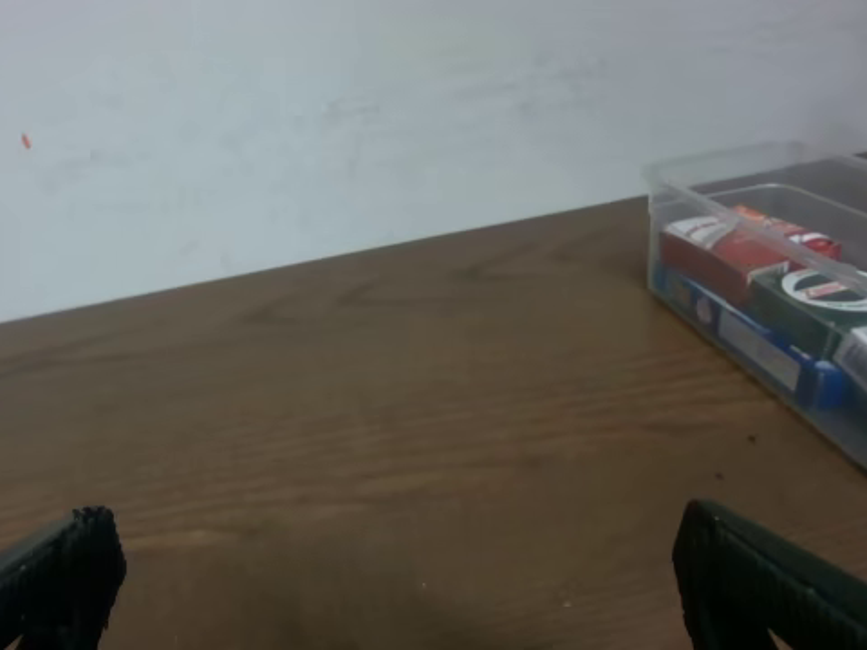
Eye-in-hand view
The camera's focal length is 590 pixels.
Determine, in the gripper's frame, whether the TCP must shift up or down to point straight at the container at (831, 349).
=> down
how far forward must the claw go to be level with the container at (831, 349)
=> 205 mm
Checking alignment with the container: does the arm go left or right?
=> right
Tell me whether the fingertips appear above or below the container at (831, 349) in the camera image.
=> below
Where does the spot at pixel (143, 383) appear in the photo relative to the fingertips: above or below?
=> above
